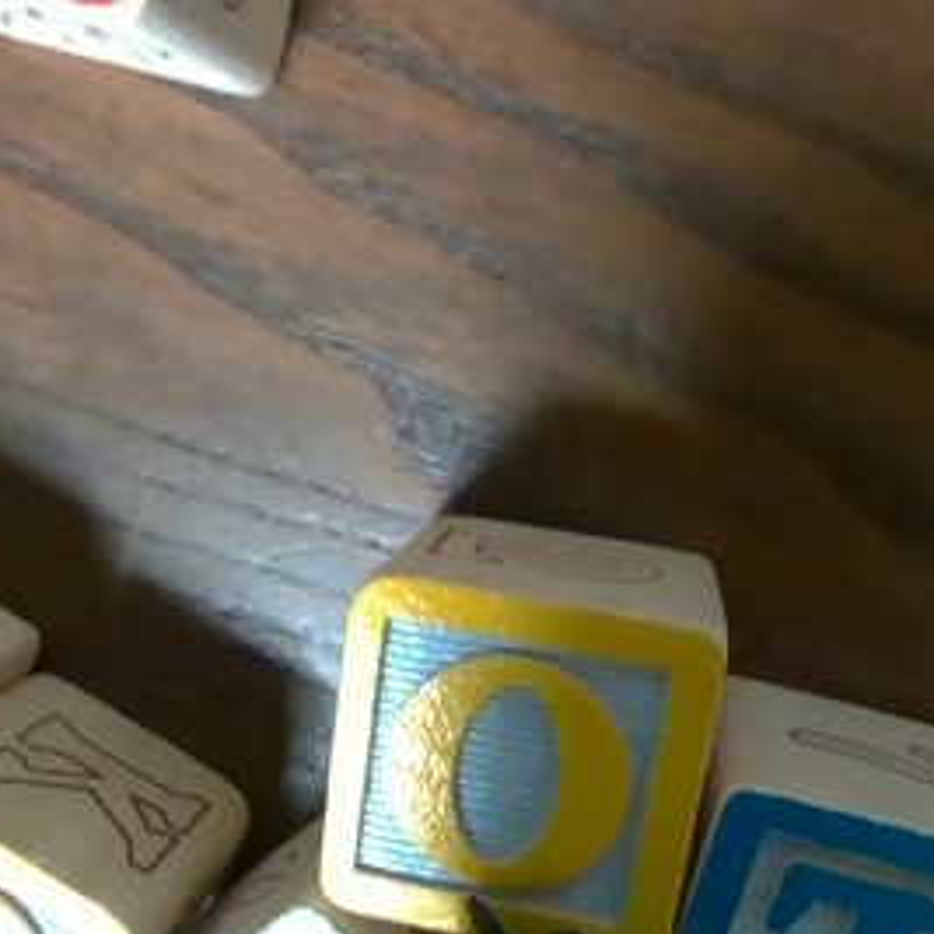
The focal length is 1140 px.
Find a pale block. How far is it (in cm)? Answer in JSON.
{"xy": [540, 634], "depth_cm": 8.8}
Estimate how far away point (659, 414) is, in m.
0.112
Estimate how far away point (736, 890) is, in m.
0.091
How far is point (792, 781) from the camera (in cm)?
9.2
